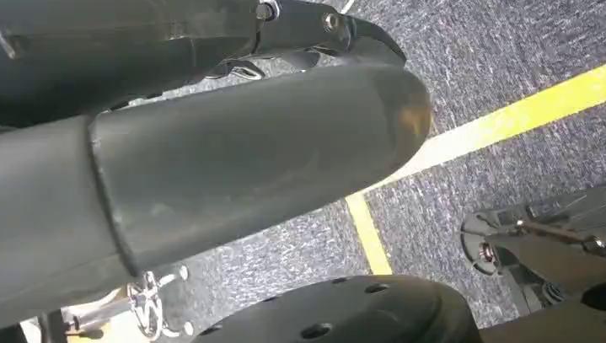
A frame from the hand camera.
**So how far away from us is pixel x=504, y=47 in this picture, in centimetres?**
47.6 cm

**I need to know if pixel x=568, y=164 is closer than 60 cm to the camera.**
yes

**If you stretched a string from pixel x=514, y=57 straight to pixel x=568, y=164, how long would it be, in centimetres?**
15.4 cm

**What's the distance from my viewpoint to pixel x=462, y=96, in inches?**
20.4 in

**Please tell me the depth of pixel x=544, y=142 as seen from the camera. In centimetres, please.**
46.3 cm

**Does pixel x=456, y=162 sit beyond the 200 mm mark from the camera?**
yes

